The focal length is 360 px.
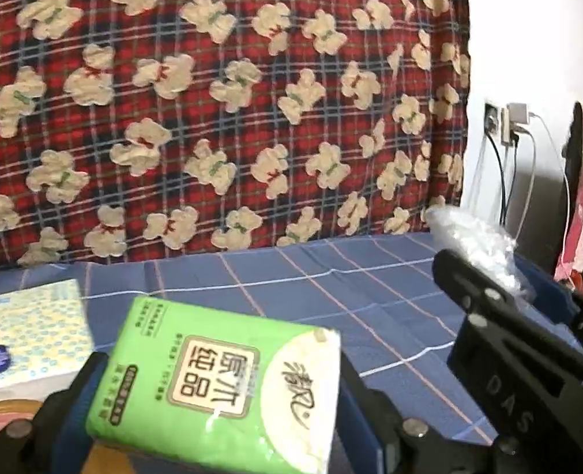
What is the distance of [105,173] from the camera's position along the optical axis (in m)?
0.385

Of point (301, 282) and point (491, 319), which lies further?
point (301, 282)

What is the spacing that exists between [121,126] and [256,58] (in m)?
0.200

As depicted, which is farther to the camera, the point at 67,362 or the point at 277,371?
the point at 67,362

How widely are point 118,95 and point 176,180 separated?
0.137m

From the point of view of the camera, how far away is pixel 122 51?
0.341m

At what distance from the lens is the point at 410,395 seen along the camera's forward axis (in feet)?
0.828

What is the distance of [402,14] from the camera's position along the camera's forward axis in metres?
0.503

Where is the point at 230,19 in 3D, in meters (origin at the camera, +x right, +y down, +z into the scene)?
(-0.064, -0.287, 0.397)

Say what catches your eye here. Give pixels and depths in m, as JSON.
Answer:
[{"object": "bag", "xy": [472, 238], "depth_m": 0.164}, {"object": "green tissue pack", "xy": [222, 387], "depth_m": 0.087}, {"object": "blue checked cloth", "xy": [343, 309], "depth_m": 0.375}, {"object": "red bear-print blanket", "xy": [112, 74], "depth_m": 0.345}]

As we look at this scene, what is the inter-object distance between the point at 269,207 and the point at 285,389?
447 mm

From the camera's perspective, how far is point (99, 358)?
8.9 centimetres

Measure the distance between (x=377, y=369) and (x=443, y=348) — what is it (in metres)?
0.088

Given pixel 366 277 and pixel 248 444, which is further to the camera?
pixel 366 277

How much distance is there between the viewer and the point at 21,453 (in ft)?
0.160

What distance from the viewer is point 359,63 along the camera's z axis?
0.512 metres

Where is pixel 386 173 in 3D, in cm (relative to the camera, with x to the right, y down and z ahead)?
(16.9, -11.1, 60.3)

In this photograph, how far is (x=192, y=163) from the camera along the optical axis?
0.446 meters
